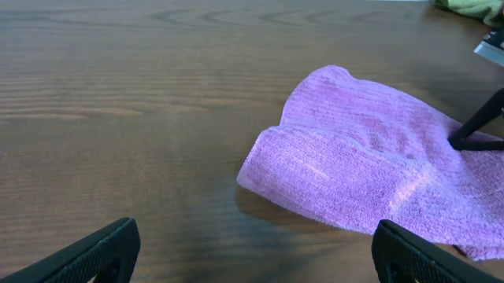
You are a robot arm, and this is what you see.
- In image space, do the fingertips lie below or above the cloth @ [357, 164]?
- below
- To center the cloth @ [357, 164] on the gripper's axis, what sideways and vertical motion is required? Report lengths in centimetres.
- 9.4 cm to the right; 4.7 cm down
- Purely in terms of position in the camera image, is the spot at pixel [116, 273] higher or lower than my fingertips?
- lower
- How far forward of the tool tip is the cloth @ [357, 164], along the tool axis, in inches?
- 5.0 in
